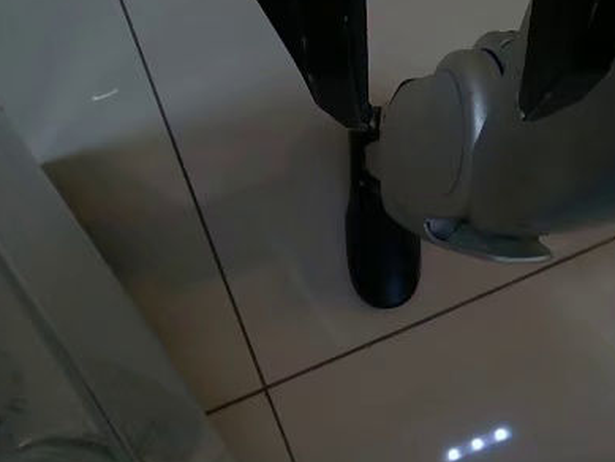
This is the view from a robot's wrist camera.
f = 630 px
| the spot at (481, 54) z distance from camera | 25.3 centimetres |
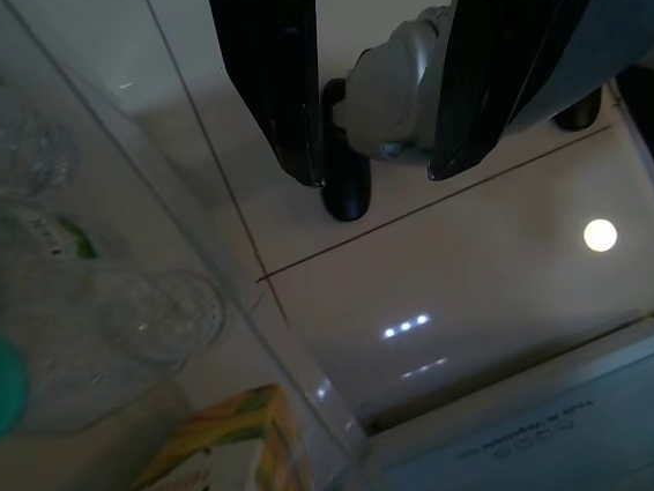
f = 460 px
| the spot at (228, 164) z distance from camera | 63.6 centimetres |
